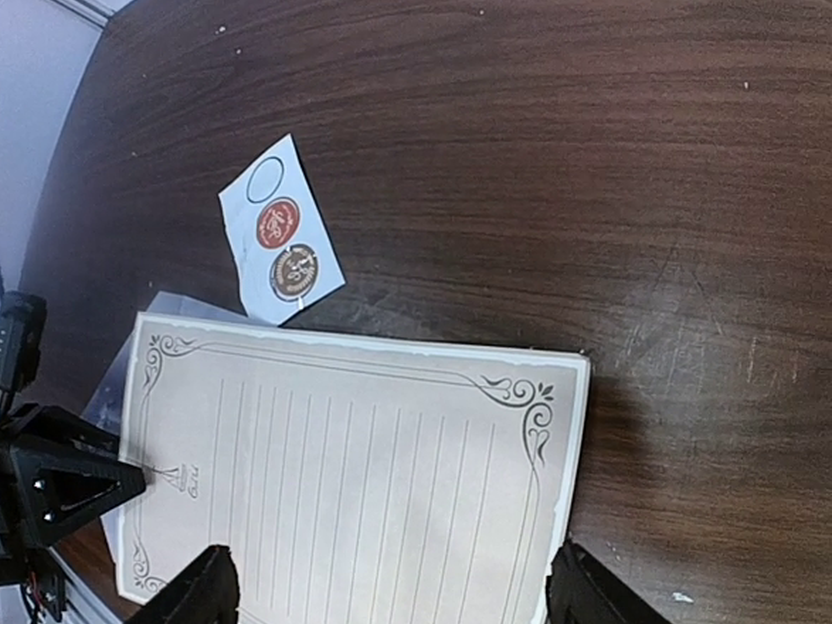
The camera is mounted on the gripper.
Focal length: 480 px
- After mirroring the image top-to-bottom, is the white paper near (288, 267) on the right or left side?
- left
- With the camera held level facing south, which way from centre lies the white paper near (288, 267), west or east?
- east
